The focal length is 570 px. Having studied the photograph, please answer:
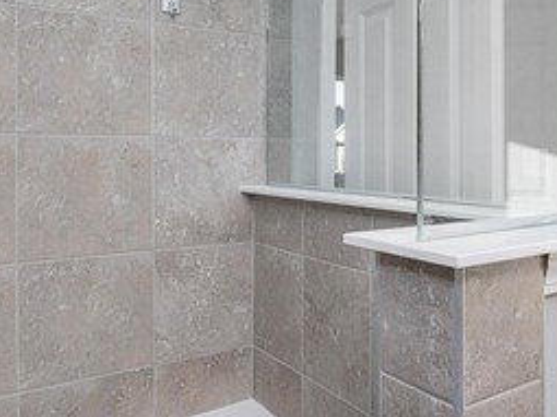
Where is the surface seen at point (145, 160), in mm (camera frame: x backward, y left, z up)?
(-1687, 348, 142)

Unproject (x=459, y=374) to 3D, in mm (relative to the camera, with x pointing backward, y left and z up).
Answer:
(-660, -217, -194)

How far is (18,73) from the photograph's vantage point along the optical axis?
59.9 inches

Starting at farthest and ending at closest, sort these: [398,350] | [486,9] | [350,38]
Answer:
1. [350,38]
2. [486,9]
3. [398,350]

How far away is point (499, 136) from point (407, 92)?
0.43m

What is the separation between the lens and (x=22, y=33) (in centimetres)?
152

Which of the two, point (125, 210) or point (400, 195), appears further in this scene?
point (125, 210)

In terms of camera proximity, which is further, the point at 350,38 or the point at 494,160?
the point at 350,38

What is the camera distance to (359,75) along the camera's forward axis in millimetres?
1565

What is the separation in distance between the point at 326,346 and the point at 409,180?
0.49m

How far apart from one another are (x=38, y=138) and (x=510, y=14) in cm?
118

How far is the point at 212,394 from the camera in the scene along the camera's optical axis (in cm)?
185

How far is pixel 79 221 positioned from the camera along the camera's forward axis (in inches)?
64.0

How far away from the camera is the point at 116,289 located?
1.69 meters

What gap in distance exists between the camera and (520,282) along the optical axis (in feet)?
2.30

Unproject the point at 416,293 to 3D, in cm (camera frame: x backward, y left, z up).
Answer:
(-72, -18, -11)

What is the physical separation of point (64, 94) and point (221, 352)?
864 mm

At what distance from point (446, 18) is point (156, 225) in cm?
106

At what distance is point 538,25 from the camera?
3.14 ft

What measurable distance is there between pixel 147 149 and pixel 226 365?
70 centimetres

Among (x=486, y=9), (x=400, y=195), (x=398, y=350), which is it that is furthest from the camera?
(x=400, y=195)

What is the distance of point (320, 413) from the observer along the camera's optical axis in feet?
5.17
